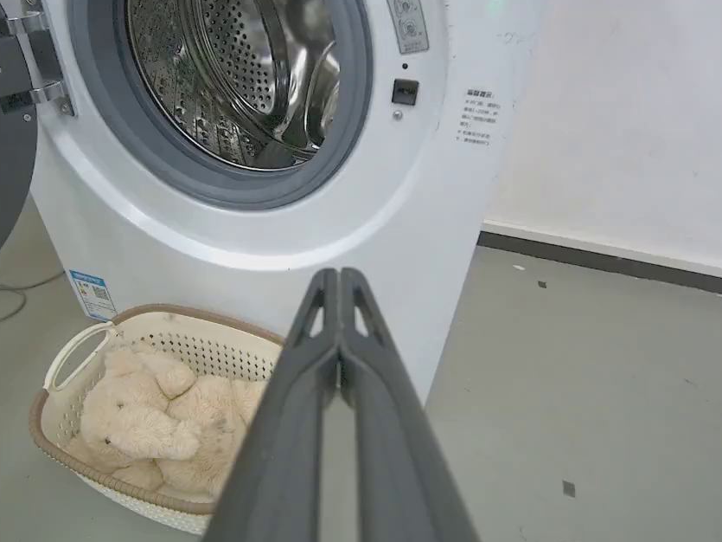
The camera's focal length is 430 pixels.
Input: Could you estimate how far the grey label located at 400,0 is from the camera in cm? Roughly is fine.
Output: It's 34cm away.
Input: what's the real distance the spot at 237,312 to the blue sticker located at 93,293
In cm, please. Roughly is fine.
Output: ~28cm
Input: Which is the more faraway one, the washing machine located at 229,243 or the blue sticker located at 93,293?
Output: The blue sticker, I'd say.
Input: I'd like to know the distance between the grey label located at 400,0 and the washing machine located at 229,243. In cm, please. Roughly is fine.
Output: 35cm or so.
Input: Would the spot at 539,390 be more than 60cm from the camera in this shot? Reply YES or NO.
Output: YES
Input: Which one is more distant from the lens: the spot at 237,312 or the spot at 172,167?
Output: The spot at 237,312, by depth.
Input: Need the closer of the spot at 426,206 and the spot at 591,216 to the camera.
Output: The spot at 426,206, I think.
